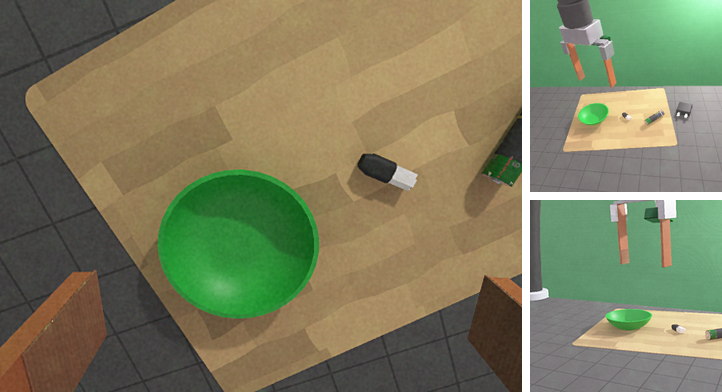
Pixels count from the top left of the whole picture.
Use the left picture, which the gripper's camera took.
The range from the camera to the plug at (x=386, y=171) is 205 millimeters.
When the point at (x=66, y=57) and the point at (x=238, y=339) are compared by camera distance, the farther is the point at (x=238, y=339).
The z-distance from the camera to the bowl at (x=238, y=244) is 224 millimeters.
Measured from the camera, the point at (x=24, y=5) is 187 millimeters away.
In camera coordinates, the point at (x=315, y=104) has a depth of 205 millimeters.
Measured from the camera, the point at (x=292, y=141) is 210 millimeters away.
